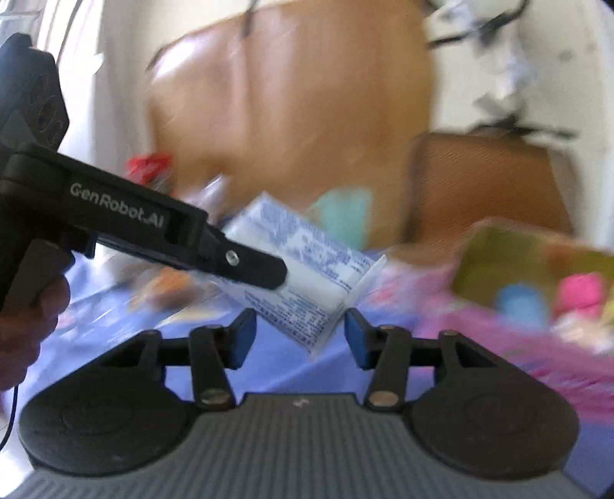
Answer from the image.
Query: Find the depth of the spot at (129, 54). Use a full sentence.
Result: The z-distance from the camera to the spot at (129, 54) is 686 millimetres.
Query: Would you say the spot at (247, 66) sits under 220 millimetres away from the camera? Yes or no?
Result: No.
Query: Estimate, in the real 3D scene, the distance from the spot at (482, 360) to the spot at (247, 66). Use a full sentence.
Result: The spot at (482, 360) and the spot at (247, 66) are 681 millimetres apart.
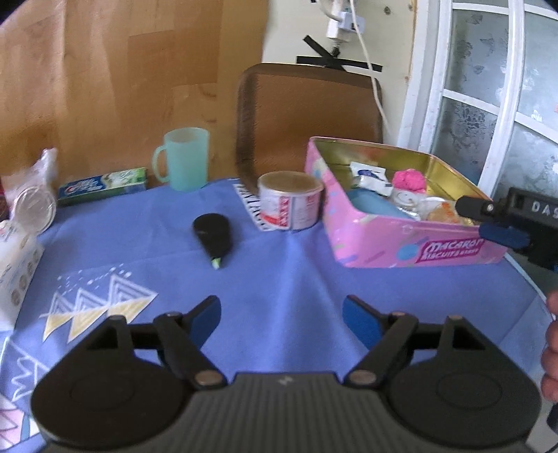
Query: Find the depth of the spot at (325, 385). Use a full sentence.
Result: The z-distance from the camera to the spot at (325, 385) is 56 millimetres.
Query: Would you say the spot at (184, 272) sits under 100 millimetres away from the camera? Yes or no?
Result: No.
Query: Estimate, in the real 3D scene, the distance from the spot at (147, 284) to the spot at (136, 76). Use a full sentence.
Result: The spot at (147, 284) and the spot at (136, 76) are 396 millimetres apart.
